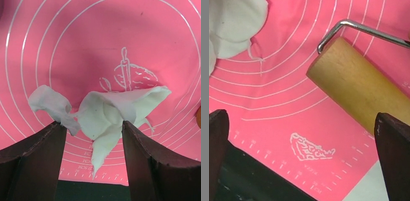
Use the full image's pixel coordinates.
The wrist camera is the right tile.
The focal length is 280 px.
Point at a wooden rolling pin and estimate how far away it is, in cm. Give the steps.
Pixel: (367, 87)
Endpoints: (351, 116), (386, 77)
Size in pixels = √((386 - 351)² + (116 - 77)²) = 52 px
True size ≈ 3.9 cm
Depth = focal length × true size / size in pixels = 280 × 3.9 / 52 = 21.0 cm
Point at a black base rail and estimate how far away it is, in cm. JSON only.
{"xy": [247, 199], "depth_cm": 32.7}
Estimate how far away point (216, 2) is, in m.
0.24
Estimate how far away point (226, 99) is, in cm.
28.6
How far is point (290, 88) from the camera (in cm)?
25.9
